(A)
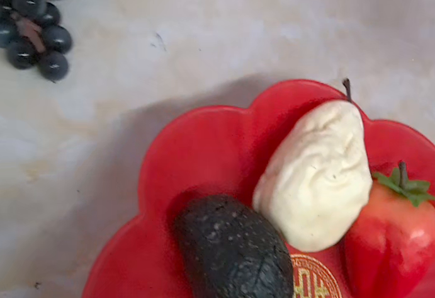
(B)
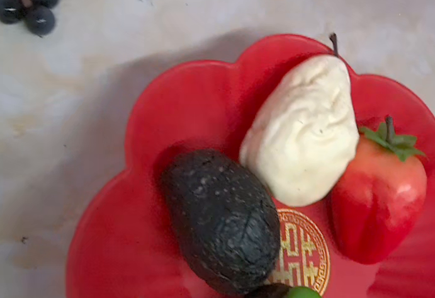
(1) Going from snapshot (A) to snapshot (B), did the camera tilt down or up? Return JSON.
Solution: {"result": "down"}
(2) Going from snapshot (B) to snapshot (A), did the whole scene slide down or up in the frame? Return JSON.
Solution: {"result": "down"}
